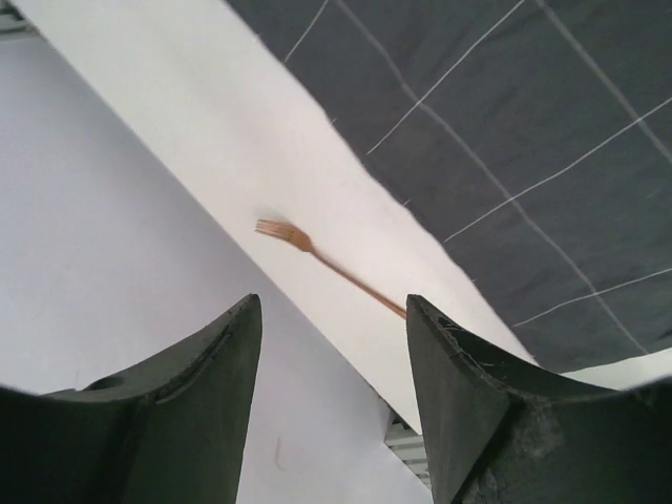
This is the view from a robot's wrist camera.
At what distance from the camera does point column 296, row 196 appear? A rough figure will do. 0.40 m.
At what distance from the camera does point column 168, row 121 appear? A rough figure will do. 0.43 m.
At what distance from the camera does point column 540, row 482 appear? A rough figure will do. 0.06 m.
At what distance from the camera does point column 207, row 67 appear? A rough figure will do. 0.37 m.
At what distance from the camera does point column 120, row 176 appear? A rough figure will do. 0.51 m.
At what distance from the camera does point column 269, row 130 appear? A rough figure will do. 0.37 m.
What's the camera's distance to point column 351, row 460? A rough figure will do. 0.54 m.
